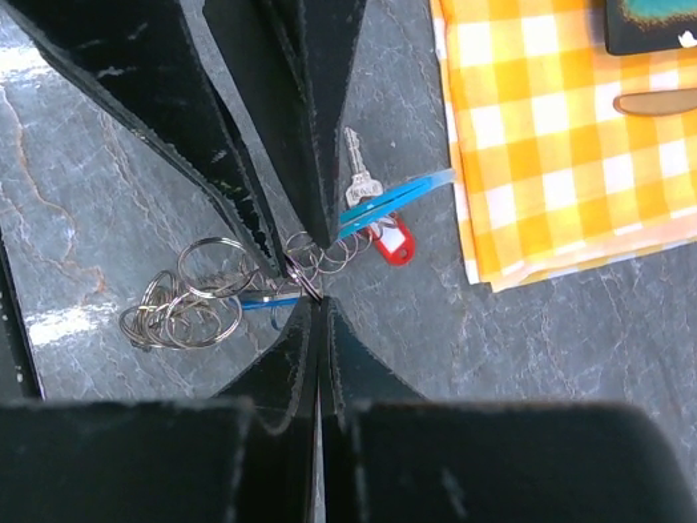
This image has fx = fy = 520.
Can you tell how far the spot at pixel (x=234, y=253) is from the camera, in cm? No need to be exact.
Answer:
Approximately 29 centimetres.
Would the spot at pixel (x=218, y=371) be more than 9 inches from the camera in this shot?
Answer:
Yes.
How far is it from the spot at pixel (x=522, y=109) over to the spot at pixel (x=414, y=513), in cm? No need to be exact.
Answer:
Approximately 34 centimetres.
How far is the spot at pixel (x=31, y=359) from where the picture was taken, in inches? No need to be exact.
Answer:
Approximately 10 inches.
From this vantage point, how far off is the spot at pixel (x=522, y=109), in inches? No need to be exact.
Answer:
Approximately 13 inches.
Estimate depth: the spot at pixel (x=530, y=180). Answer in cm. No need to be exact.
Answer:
Approximately 34 centimetres.
